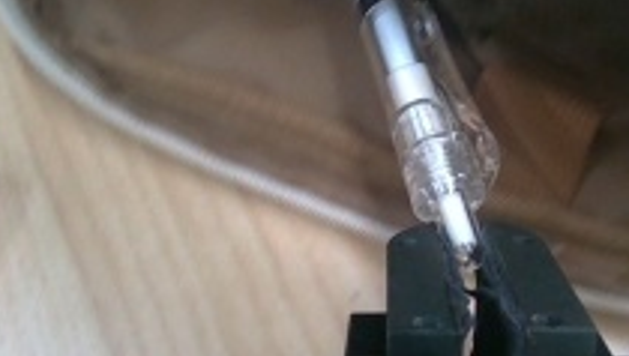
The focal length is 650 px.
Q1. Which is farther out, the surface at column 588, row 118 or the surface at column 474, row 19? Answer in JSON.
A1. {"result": "surface at column 474, row 19"}

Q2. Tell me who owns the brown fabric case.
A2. I can't tell from the photo.

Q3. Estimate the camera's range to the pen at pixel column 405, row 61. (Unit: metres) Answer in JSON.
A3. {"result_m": 0.107}

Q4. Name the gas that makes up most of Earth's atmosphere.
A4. Nitrogen.

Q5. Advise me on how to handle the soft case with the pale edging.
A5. Grip it gently by its edge and keep it level so nothing inside spills out.

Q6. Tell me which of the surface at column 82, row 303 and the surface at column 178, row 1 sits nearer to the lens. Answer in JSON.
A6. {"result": "surface at column 82, row 303"}

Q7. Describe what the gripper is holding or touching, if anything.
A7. The black jaws are at the tip of a clear plastic pen.

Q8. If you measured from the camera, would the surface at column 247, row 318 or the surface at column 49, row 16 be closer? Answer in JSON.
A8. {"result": "surface at column 247, row 318"}

